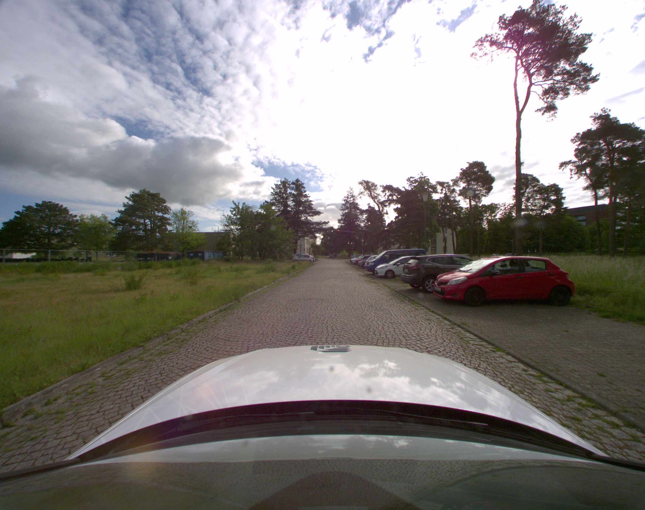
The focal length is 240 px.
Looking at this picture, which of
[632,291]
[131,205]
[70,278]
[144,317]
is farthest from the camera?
[131,205]

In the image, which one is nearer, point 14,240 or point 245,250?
point 245,250

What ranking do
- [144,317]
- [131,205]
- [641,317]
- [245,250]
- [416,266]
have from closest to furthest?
1. [144,317]
2. [641,317]
3. [416,266]
4. [245,250]
5. [131,205]

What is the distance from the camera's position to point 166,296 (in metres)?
8.64

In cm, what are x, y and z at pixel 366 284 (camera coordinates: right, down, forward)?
(217, 163, 1316)

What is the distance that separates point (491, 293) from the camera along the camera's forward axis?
7298 millimetres

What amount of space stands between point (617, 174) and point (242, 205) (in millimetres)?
52054

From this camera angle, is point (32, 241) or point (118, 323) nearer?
point (118, 323)

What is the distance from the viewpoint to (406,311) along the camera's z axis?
679cm

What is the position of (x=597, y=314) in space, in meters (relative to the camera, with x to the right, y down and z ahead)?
(6.92, 1.53, 6.18)

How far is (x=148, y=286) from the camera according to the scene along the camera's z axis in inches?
472

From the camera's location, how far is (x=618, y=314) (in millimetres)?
5961

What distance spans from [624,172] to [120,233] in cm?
9011

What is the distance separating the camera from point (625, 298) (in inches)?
249

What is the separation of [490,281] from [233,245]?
3855 centimetres

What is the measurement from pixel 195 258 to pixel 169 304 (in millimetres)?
24777

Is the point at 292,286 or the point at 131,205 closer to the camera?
the point at 292,286

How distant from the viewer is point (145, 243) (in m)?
65.3

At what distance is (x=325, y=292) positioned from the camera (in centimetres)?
976

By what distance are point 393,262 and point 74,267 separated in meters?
24.2

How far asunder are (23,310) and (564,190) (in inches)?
3194

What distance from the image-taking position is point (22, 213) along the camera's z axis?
6466 cm

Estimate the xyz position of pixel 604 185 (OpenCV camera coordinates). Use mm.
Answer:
(42569, -10308, 37052)
